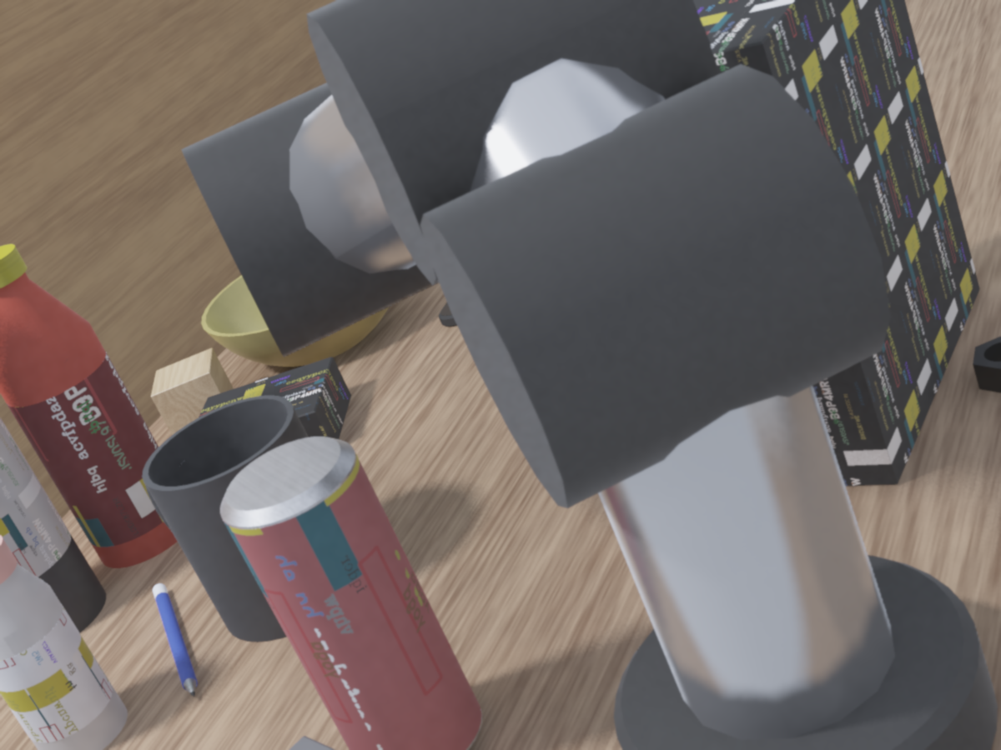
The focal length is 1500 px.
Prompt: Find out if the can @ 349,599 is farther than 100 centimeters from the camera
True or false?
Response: false

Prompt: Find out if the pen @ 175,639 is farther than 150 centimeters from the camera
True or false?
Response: false

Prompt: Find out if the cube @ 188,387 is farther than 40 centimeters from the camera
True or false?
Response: true

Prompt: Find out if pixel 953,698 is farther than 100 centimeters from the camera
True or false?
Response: false

